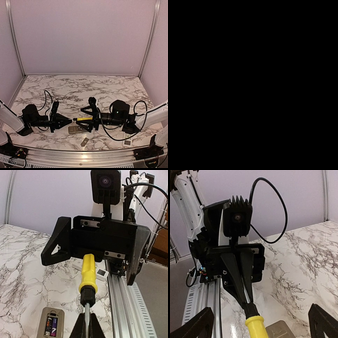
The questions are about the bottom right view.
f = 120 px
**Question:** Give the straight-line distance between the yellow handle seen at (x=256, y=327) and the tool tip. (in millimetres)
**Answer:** 14 millimetres.

